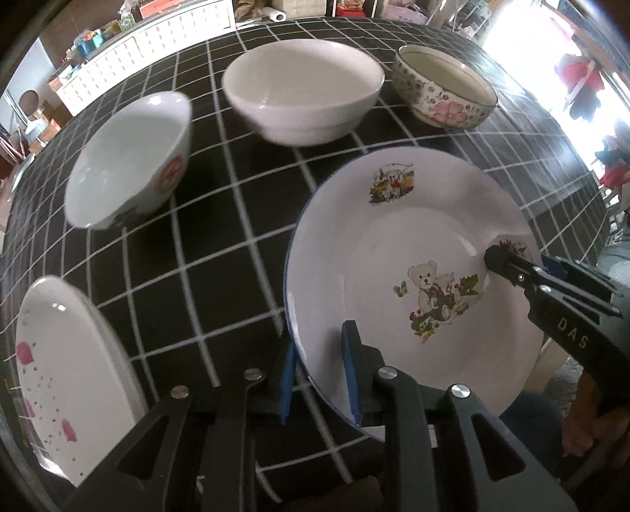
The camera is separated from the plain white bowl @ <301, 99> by 6.4 in.
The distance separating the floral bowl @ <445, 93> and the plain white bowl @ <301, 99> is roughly 4.6 in.
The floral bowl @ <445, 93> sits 5.3 in from the camera.
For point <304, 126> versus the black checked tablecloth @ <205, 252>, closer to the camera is point <304, 126>.
